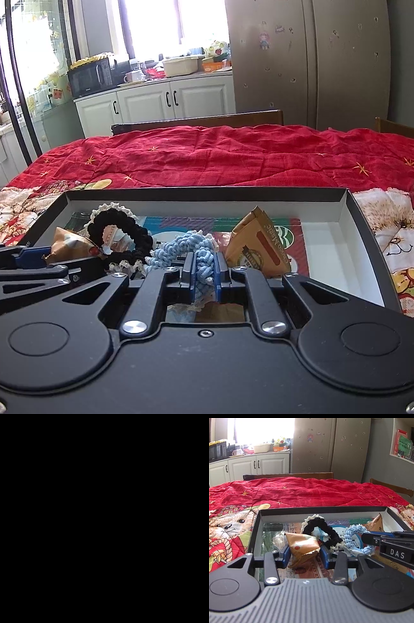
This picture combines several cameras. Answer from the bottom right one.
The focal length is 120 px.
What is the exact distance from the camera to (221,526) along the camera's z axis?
210mm

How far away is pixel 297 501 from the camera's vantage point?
320 millimetres

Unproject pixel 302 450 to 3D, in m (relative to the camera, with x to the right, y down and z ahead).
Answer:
(-0.087, -0.733, 1.069)

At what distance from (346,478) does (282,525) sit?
1340 millimetres

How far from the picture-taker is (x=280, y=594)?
0.049 metres

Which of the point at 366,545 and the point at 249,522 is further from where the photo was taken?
the point at 249,522

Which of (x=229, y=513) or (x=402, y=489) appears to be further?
(x=402, y=489)

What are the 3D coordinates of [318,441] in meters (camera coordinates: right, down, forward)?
(0.077, -0.833, 1.031)

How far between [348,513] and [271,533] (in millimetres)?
167

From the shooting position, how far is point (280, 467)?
4.731 ft

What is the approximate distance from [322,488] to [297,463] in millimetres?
917

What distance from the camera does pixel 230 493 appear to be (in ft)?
1.046

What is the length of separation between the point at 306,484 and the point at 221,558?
14.21 inches

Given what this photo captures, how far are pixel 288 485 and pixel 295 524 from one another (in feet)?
0.696

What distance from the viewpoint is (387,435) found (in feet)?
2.789

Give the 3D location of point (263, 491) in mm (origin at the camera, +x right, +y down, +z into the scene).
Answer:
(-151, -89, 338)

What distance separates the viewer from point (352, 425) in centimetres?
94.8

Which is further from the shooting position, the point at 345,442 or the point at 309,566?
the point at 345,442

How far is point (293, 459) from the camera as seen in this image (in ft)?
3.669

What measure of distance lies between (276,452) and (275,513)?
4.878 feet

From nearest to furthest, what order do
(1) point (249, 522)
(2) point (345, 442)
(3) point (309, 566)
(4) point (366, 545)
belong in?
(3) point (309, 566) → (4) point (366, 545) → (1) point (249, 522) → (2) point (345, 442)

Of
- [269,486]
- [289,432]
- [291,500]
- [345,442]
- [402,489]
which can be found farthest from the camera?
[289,432]

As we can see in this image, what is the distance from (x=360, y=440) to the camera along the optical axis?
1.077 m
